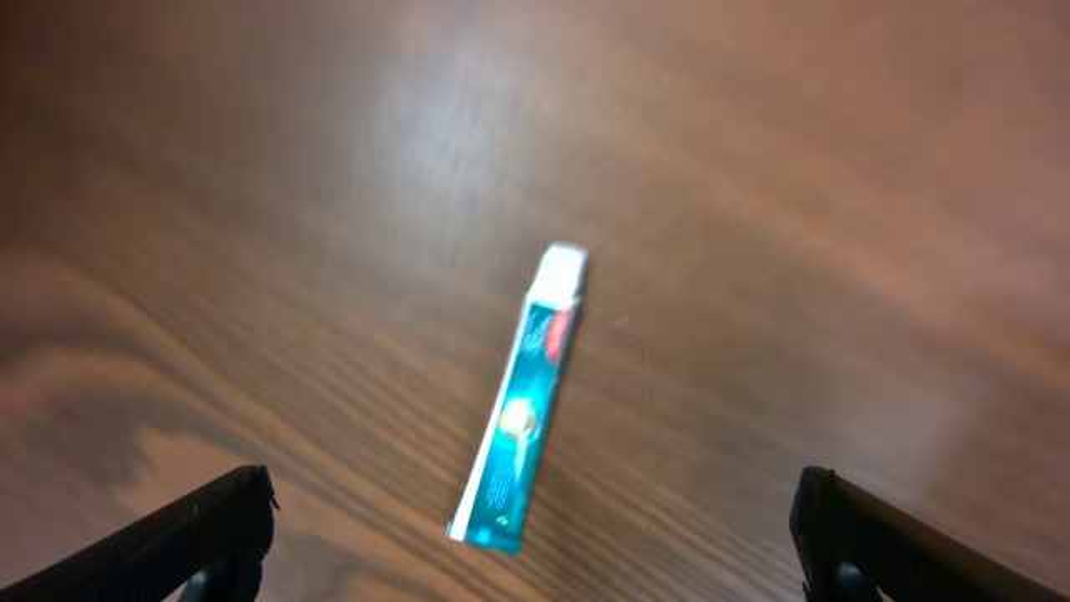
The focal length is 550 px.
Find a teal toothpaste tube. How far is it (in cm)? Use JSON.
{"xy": [492, 509], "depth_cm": 24.9}
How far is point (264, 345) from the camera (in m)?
0.262
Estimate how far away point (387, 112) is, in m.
0.248
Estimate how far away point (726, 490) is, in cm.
24.7
